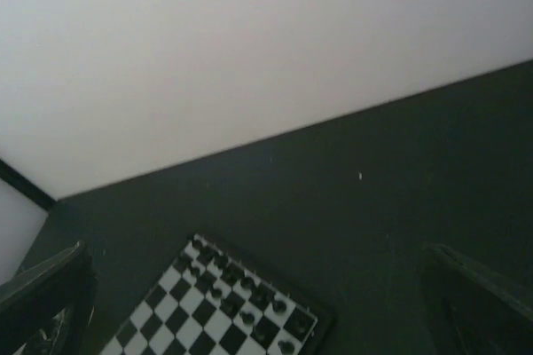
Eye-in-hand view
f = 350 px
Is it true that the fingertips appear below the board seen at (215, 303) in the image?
No.
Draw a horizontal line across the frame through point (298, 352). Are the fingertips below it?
No.
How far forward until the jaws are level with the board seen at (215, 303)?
Moving straight along its axis, the tool tip reaches the level of the board seen at (215, 303) after 26.3 centimeters.
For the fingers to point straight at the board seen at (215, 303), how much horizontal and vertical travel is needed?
To point right at the board seen at (215, 303), I need to shift 5.0 centimeters left and 34.1 centimeters down.
